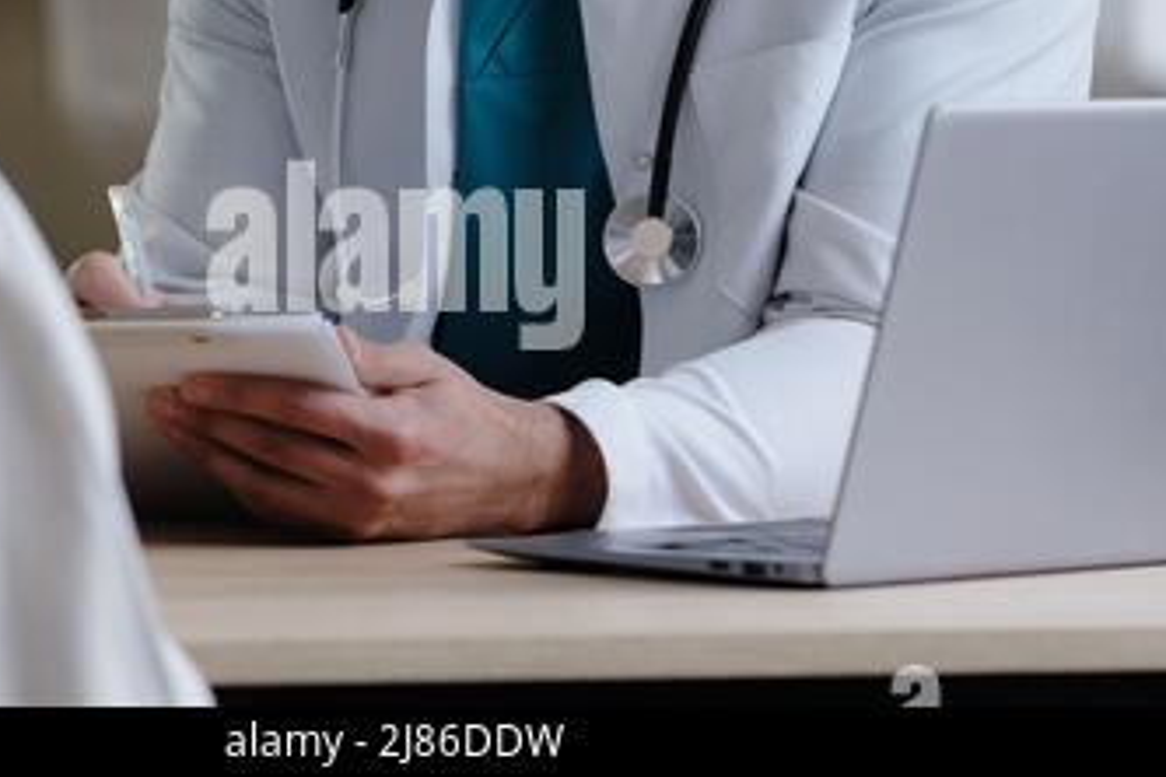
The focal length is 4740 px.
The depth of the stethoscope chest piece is 7 feet.
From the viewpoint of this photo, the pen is 8 feet away.
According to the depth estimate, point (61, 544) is 4 feet from the camera.
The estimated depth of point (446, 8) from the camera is 7 feet.
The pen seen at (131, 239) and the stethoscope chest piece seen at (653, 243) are 1 foot apart.
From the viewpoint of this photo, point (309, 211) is 8 feet away.
